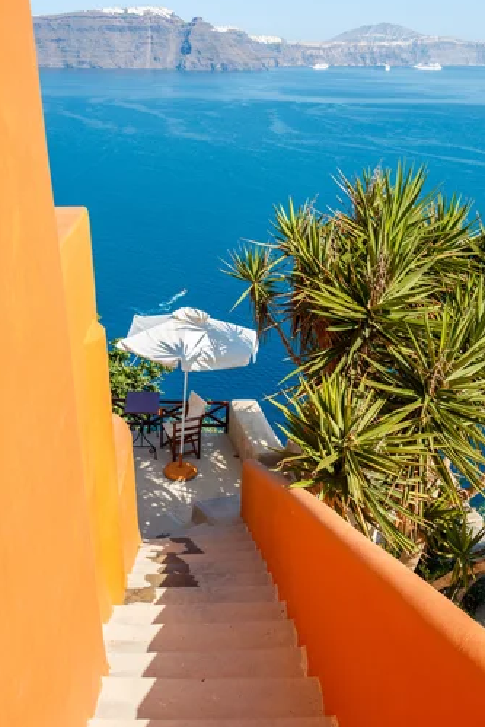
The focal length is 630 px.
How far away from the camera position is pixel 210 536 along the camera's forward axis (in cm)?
738

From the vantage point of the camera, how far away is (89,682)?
3129mm

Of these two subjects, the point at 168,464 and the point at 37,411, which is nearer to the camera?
the point at 37,411

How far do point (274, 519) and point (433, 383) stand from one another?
172 centimetres

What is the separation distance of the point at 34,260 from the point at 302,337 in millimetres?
4492

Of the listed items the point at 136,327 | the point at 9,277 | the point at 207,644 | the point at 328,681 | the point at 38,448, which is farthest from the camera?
the point at 136,327

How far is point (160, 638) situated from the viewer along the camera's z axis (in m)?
4.13

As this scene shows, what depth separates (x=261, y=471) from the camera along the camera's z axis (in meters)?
6.03

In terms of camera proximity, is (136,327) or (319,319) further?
(136,327)

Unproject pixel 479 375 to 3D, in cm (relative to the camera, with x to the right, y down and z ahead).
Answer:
(194, 10, 518)

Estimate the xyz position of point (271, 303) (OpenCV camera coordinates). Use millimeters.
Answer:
(329, -674, 7172)

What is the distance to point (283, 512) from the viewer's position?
4.81m

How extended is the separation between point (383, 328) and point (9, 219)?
3.87 metres

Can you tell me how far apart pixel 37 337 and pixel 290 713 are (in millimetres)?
2328

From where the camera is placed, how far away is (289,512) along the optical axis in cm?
453

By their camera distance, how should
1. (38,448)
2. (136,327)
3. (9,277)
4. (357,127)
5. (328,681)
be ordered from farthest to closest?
(357,127) → (136,327) → (328,681) → (38,448) → (9,277)

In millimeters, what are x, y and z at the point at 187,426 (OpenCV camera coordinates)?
(-901, 1021, 10217)

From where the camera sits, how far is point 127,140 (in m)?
67.6

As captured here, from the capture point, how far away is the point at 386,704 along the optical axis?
95.8 inches

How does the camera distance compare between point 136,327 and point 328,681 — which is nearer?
point 328,681

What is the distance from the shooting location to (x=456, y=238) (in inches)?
247

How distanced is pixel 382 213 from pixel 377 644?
4.30m

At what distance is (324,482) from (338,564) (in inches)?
59.8
